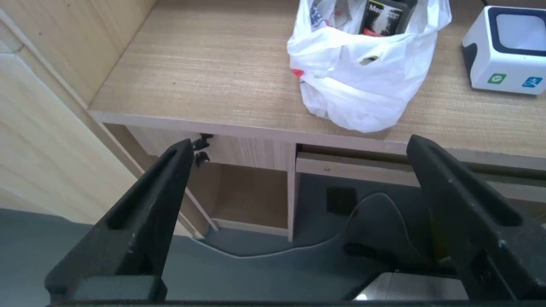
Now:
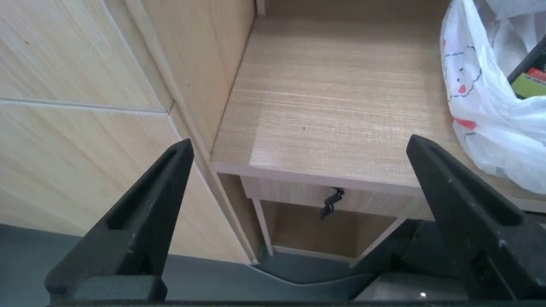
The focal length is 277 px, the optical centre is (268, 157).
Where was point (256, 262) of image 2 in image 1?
[200, 236]
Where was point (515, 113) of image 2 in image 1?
[294, 51]
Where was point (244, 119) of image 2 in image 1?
[126, 77]
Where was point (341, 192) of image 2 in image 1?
[206, 137]
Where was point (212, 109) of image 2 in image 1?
[87, 64]
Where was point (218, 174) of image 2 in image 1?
[105, 124]
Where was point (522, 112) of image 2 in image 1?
[298, 49]
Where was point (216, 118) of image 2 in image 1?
[96, 74]
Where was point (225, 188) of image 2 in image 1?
[120, 140]
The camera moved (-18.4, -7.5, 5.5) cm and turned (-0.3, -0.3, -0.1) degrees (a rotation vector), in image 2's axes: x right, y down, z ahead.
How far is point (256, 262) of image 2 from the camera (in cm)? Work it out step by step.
Same point in image 1: (200, 236)
Lens distortion: small
With the camera's turn undone = (200, 236) rotated by (0.3, 0.3, 0.1) degrees = (201, 234)
Parallax in x = 201 - 256 = -55 px
Pixels from centre = 201 - 268 = -67 px
Depth = (focal length * move right - pixels from centre * move ahead) / parallax = (277 * (-18.4) - (-67) * 5.5) / (-55) = (-5096.8 - (-368.5)) / (-55) = -4728.3 / (-55) = 86.0 cm
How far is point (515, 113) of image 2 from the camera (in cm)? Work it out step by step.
Same point in image 1: (294, 51)
Lens distortion: too large to triangulate
Depth by eye: about 23.2 cm
